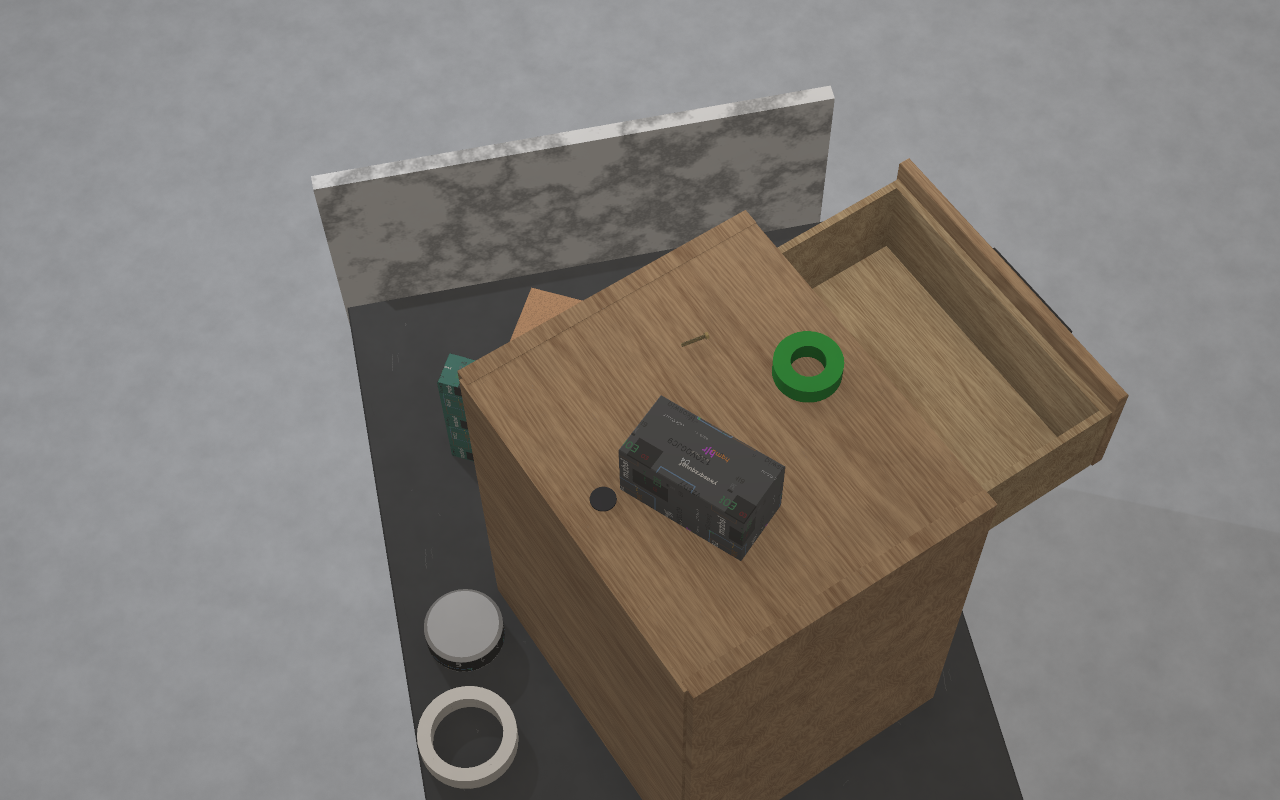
Q1. Tell me the distance between the camera and pixel x=428, y=627. Answer in feet.
A1. 6.6

Q2. Tell me the distance between the camera and the box at x=701, y=477. Answer in feet.
A2. 5.1

Q3. Tell me the distance between the camera and pixel x=311, y=248. Answer in feet.
A3. 10.5

Q4. Tell me the distance between the camera and the can at x=464, y=630. Answer in feet.
A4. 6.6

Q5. Tell me the distance between the camera and pixel x=522, y=583. Answer in feet.
A5. 6.3

Q6. Tell me the distance between the camera and pixel x=77, y=435. Answer in feet.
A6. 9.9

Q7. Check whether pixel x=810, y=729 lies at a greater depth than pixel x=726, y=653. (Y/N)
A7. Y

Q8. Depth of pixel x=28, y=178 from the viewer? Answer in feet.
A8. 10.7

